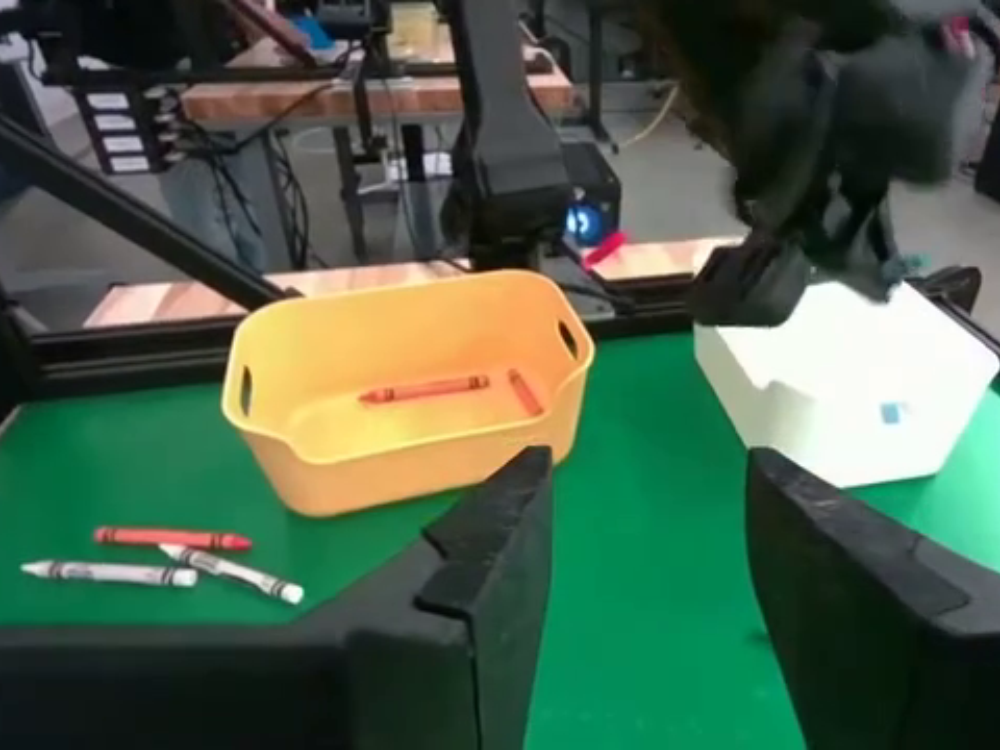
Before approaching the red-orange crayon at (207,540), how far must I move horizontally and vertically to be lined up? Jog 225 mm left and 162 mm down.
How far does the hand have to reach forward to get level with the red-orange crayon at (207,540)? The red-orange crayon at (207,540): 215 mm.
